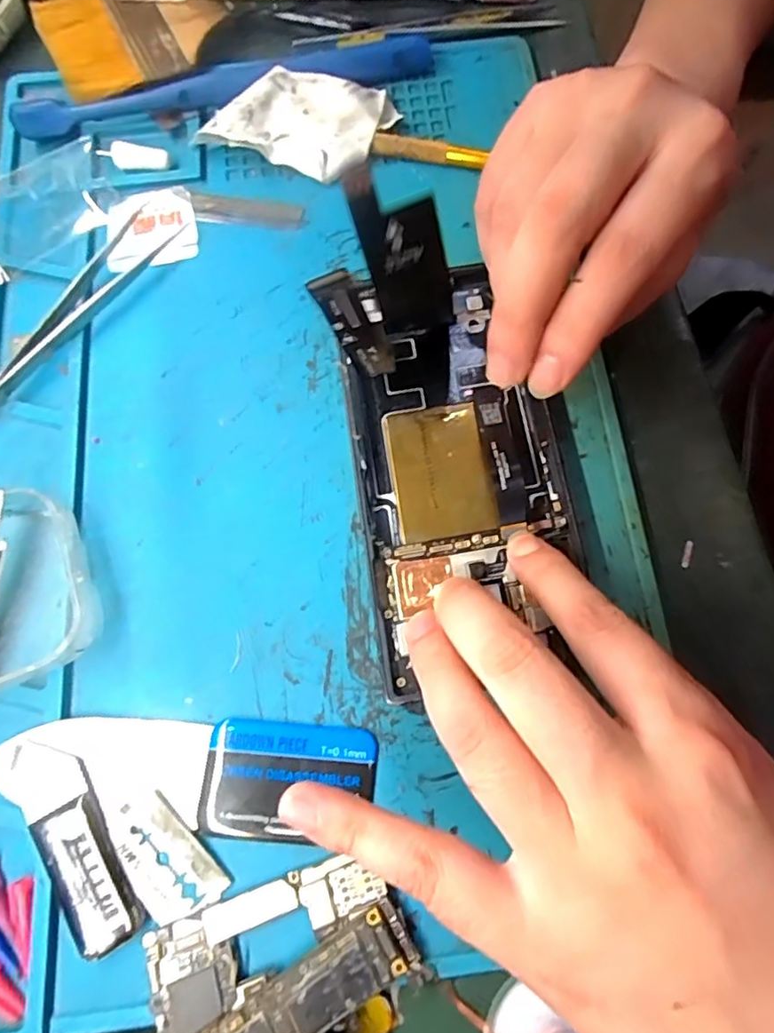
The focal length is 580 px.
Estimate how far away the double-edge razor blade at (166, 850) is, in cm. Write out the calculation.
Opposite edges: (125, 801), (198, 912)
True span across the view: about 4.2 cm
Span in pixels = sqrt((198 - 125)^2 + (912 - 801)^2) = 133 px
Distance = focal length * true span / span in pixels = 580 * 4.2 / 133 = 18.3 cm
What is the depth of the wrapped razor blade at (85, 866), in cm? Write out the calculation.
Opposite edges: (56, 808), (116, 948)
True span across the view: about 4.6 cm
Span in pixels = sqrt((116 - 56)^2 + (948 - 808)^2) = 152 px
Distance = focal length * true span / span in pixels = 580 * 4.6 / 152 = 17.6 cm
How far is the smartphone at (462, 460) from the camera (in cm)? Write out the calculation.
Opposite edges: (332, 271), (416, 703)
True span across the view: about 16.7 cm
Span in pixels = sqrt((416 - 332)^2 + (703 - 271)^2) = 440 px
Distance = focal length * true span / span in pixels = 580 * 16.7 / 440 = 22.0 cm
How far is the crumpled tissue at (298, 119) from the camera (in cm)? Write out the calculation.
Opposite edges: (198, 135), (399, 115)
True span across the view: about 9.0 cm
Span in pixels = sqrt((399 - 198)^2 + (135 - 115)^2) = 202 px
Distance = focal length * true span / span in pixels = 580 * 9.0 / 202 = 25.8 cm
